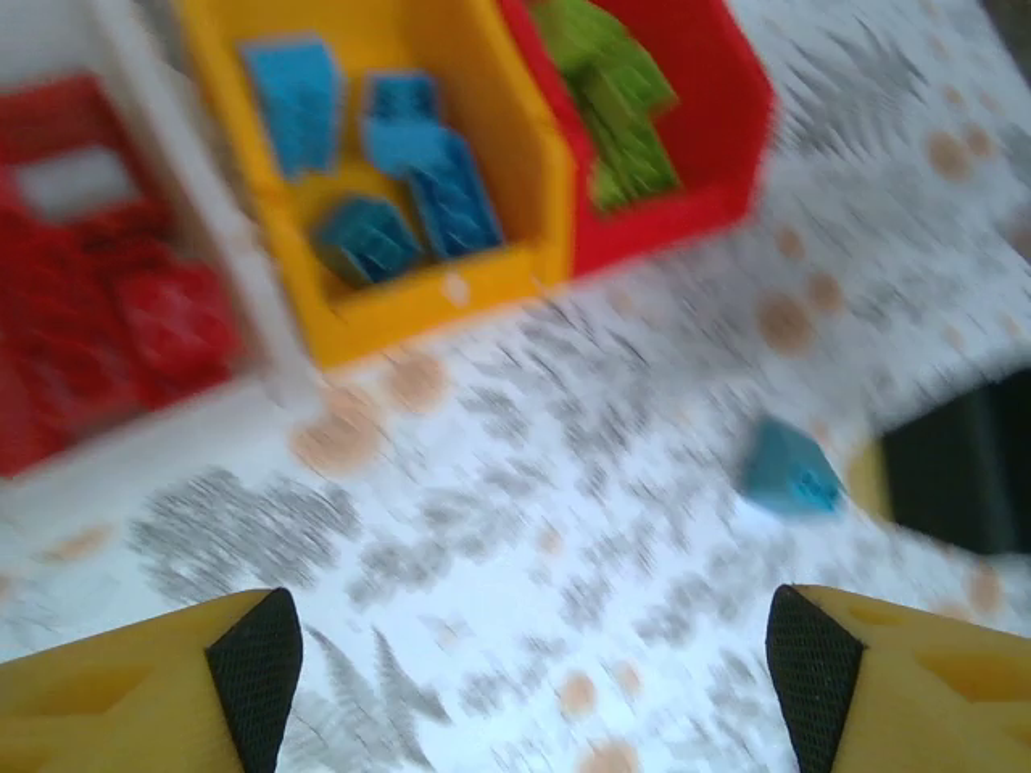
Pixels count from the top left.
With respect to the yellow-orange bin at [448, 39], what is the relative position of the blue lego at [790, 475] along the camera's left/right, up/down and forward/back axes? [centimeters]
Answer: 16.4cm right / 20.5cm down / 1.3cm forward
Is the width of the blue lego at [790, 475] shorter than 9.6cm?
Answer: yep
